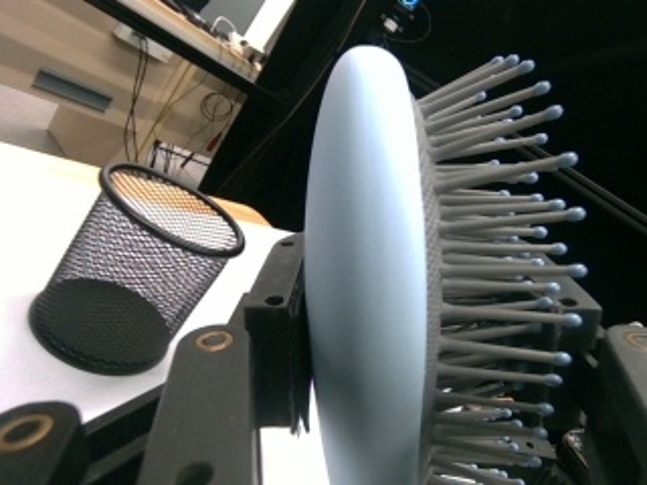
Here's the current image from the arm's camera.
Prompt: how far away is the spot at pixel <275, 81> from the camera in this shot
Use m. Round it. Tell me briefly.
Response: In camera coordinates, the spot at pixel <275, 81> has a depth of 1.4 meters.

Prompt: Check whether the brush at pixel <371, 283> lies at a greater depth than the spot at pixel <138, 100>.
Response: no

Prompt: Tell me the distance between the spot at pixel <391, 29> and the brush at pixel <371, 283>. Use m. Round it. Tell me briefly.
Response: Going straight from the spot at pixel <391, 29> to the brush at pixel <371, 283> covers 1.5 meters.

